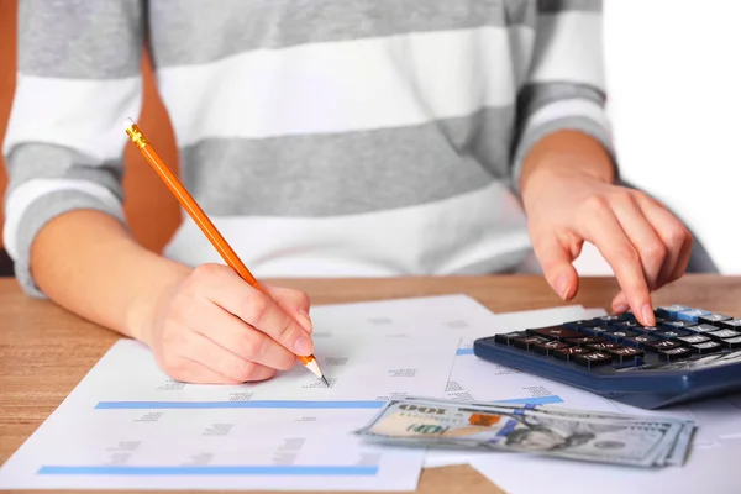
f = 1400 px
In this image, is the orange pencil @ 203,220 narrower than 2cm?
Yes
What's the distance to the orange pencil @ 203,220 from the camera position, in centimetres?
75.6
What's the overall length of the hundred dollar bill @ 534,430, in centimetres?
15.3
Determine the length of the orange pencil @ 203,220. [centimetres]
18.0
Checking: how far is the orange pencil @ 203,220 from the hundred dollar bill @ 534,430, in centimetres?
22.2
